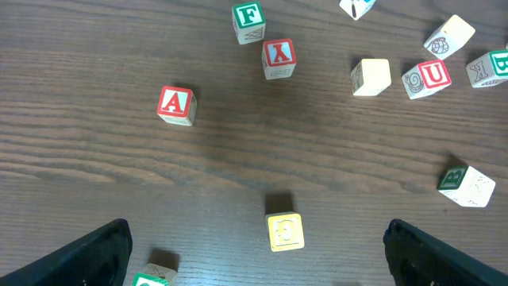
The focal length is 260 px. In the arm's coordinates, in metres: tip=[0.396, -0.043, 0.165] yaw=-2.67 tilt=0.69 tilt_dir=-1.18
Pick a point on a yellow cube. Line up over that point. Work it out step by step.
Yellow cube: pixel (282, 222)
Where the gripper would land: (242, 215)
Gap right in the image ≈ 0.036 m
Gap up in the image ≈ -0.005 m
Image right, in the arm's axes = (cos(yaw), sin(yaw)) = (cos(-2.67), sin(-2.67)) = (-0.891, -0.454)
Image up, in the arm's axes = (-sin(yaw), cos(yaw)) = (0.454, -0.891)
Move = gap right * image right + gap up * image up = 0.036 * (-0.891, -0.454) + (-0.005) * (0.454, -0.891) = (-0.034, -0.012) m
Target = tip + move = (0.396, -0.043) + (-0.034, -0.012) = (0.362, -0.055) m
Length of the move = sqrt((-0.034)^2 + (-0.012)^2) = 0.036 m
Lined up before moving (within 0.02 m)? 0.036 >= 0.02, so no
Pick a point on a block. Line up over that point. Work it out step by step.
Block: pixel (466, 186)
Where the gripper would land: (242, 215)
Gap right in the image ≈ 0.217 m
Gap up in the image ≈ 0.029 m
Image right, in the arm's axes = (cos(yaw), sin(yaw)) = (cos(-2.67), sin(-2.67)) = (-0.891, -0.454)
Image up, in the arm's axes = (-sin(yaw), cos(yaw)) = (0.454, -0.891)
Move = gap right * image right + gap up * image up = 0.217 * (-0.891, -0.454) + 0.029 * (0.454, -0.891) = (-0.180, -0.124) m
Target = tip + move = (0.396, -0.043) + (-0.180, -0.124) = (0.216, -0.167) m
Length of the move = sqrt((-0.180)^2 + (-0.124)^2) = 0.219 m
Lined up before moving (within 0.02 m)? 0.219 >= 0.02, so no
